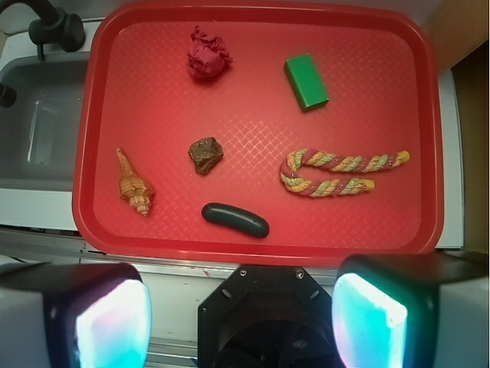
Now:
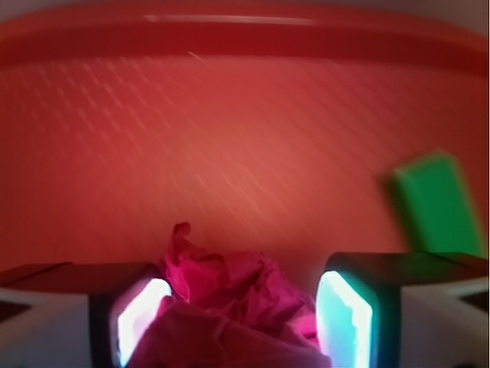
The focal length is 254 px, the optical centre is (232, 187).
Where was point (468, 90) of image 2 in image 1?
[339, 30]
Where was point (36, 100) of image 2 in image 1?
[140, 33]
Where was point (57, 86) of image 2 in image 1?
[149, 28]
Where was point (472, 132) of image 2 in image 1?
[337, 49]
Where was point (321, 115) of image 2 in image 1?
[259, 41]
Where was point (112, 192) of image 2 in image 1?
[170, 69]
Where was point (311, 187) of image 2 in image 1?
[251, 70]
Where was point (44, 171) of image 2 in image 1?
[143, 61]
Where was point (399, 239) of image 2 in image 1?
[291, 94]
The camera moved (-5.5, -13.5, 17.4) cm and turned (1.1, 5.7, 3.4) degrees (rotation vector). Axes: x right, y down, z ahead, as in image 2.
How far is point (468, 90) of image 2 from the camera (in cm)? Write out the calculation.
Same point in image 1: (339, 30)
Lens distortion: too large to triangulate
Depth by eye ≈ 13.9 cm
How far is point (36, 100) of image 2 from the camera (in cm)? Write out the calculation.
Same point in image 1: (140, 33)
Lens distortion: too large to triangulate
Depth by eye ≈ 12.4 cm
